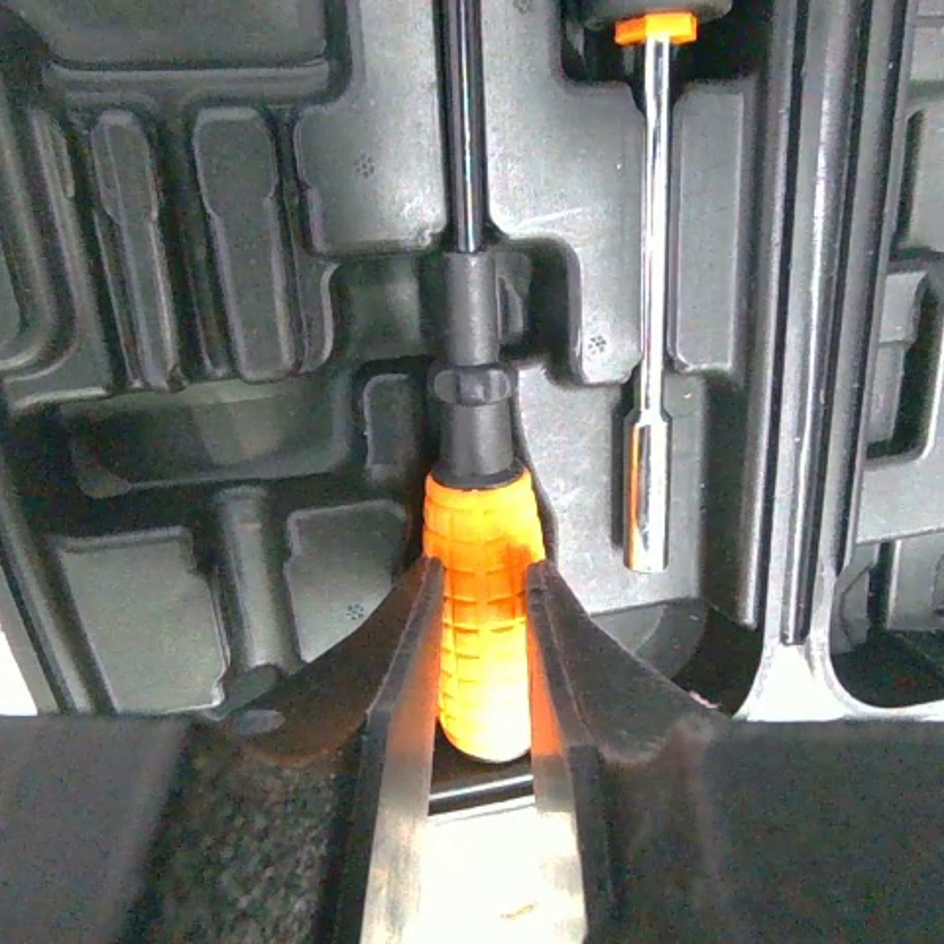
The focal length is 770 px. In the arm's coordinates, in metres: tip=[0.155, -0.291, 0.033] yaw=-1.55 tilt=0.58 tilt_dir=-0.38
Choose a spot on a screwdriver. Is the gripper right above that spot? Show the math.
Screwdriver: pixel (484, 531)
Where the gripper would land: (480, 577)
Gap right in the picture ≈ -0.002 m
Gap up in the picture ≈ 0.014 m
Picture right, in the arm's axes = (cos(yaw), sin(yaw)) = (cos(-1.55), sin(-1.55)) = (0.021, -1.000)
Picture up, in the arm's axes = (-sin(yaw), cos(yaw)) = (1.000, 0.021)
Move = gap right × picture right + gap up × picture up = -0.002 × (0.021, -1.000) + 0.014 × (1.000, 0.021) = (0.014, 0.002) m
New position = tip + move = (0.155, -0.291) + (0.014, 0.002) = (0.169, -0.289) m
Distance to move = √(0.014² + 0.002²) = 0.014 m
Lined up (within 0.02 m)? 0.014 < 0.02, so yes
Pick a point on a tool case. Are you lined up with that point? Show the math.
Tool case: pixel (177, 197)
Where the gripper would land: (480, 577)
Gap right in the picture ≈ -0.048 m
Gap up in the picture ≈ 0.070 m
Picture right, in the arm's axes = (cos(yaw), sin(yaw)) = (cos(-1.55), sin(-1.55)) = (0.021, -1.000)
Picture up, in the arm's axes = (-sin(yaw), cos(yaw)) = (1.000, 0.021)
Move = gap right × picture right + gap up × picture up = -0.048 × (0.021, -1.000) + 0.070 × (1.000, 0.021) = (0.069, 0.049) m
New position = tip + move = (0.155, -0.291) + (0.069, 0.049) = (0.224, -0.242) m
Distance to move = √(0.069² + 0.049²) = 0.085 m
Lined up (within 0.02 m)? 0.085 ≥ 0.02, so no
